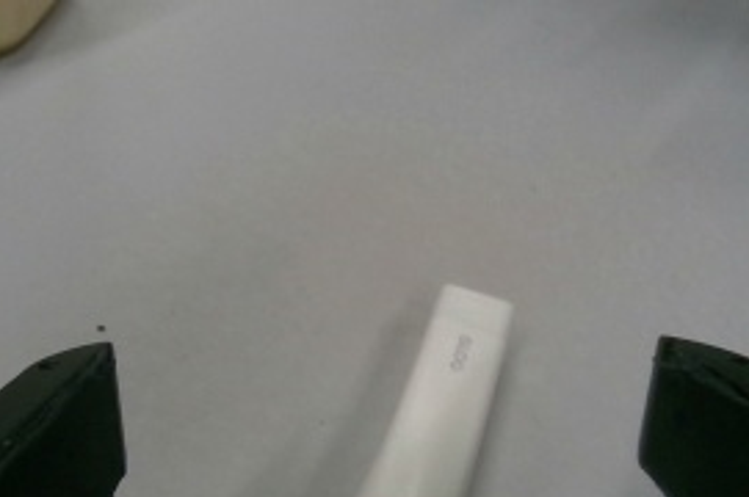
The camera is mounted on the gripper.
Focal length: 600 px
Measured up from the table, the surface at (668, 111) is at 0.0cm.
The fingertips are 4.0cm off the table.
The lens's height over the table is 13.7cm.
